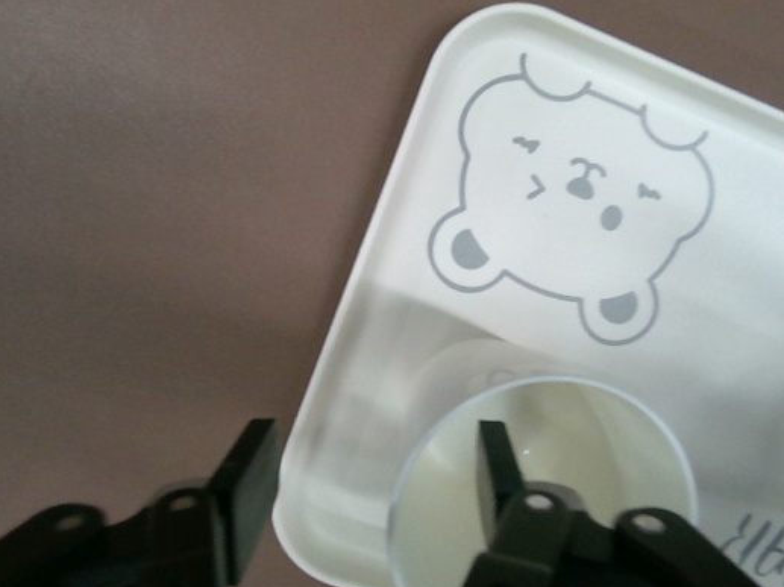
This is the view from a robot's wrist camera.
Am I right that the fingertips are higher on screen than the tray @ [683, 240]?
no
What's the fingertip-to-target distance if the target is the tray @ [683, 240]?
roughly 0.146 meters
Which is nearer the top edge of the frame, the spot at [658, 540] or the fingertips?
the fingertips
